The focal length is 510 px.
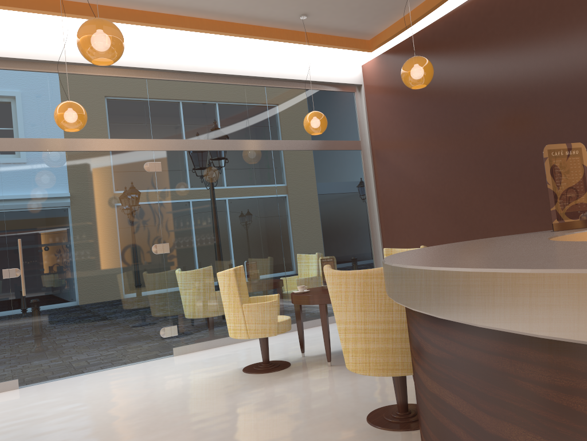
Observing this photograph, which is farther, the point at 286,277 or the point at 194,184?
the point at 286,277

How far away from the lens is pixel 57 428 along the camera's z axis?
12.6ft

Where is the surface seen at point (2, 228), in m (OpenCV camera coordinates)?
(-3.07, 0.08, 5.36)

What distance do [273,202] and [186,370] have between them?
2600 mm

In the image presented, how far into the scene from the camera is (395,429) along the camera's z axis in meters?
3.05

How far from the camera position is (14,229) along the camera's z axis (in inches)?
213

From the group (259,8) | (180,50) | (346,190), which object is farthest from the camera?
(346,190)

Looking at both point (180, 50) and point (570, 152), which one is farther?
point (180, 50)

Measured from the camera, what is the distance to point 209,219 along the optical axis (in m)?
6.49

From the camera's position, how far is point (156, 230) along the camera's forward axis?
615cm

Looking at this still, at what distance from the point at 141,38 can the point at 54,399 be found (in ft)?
13.6

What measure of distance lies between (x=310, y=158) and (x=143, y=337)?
3.32 m

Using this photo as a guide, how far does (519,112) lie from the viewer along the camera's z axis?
5.44 metres

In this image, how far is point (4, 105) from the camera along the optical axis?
18.0 feet

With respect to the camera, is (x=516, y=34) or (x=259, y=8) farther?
(x=259, y=8)

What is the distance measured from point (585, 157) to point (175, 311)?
487cm

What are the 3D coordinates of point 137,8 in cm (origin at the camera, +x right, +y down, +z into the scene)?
(-175, -238, 572)

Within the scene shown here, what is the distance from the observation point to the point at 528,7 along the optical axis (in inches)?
206

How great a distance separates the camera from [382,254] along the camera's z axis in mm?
7703

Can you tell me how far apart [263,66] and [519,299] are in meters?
6.66

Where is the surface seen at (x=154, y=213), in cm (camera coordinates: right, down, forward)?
(-168, -9, 615)

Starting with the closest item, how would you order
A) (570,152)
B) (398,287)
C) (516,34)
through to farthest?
(398,287) < (570,152) < (516,34)

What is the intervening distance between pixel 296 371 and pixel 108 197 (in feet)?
9.81
